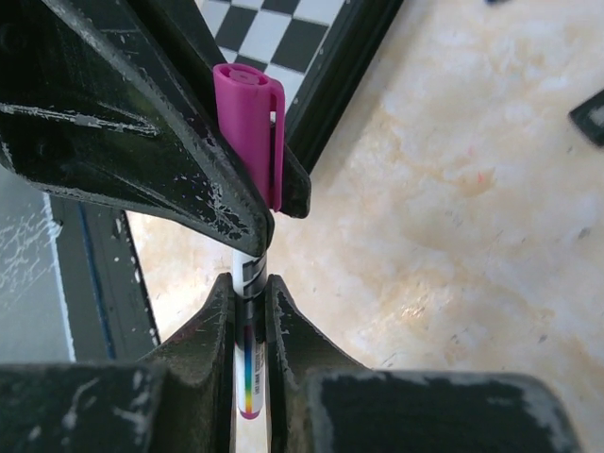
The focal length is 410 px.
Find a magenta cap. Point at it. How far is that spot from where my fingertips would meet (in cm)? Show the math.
Where the fingertips would meet: at (254, 285), depth ≈ 14.9 cm
Magenta cap: at (249, 93), depth ≈ 8.5 cm
Ahead = object depth − fingertip depth = 8.5 − 14.9 = -6.4 cm
Right of the fingertips ≈ 0.1 cm
Down from the fingertips ≈ -4.9 cm
Distance = √(ahead² + right² + down²) = √((-6.4)² + 0.1² + (-4.9)²) = 8.1 cm
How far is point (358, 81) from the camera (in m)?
0.289
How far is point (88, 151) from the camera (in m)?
0.113
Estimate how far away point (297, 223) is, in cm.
30.0
